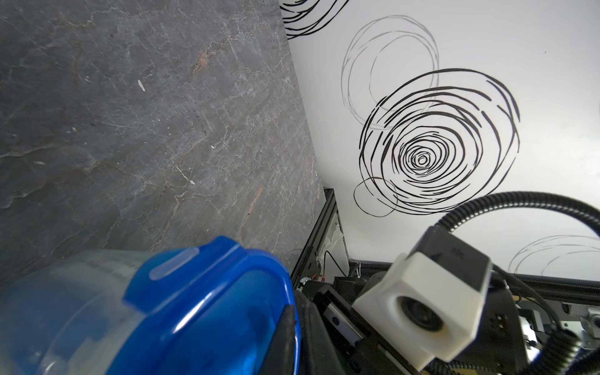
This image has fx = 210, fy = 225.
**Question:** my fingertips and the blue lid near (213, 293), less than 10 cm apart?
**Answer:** yep

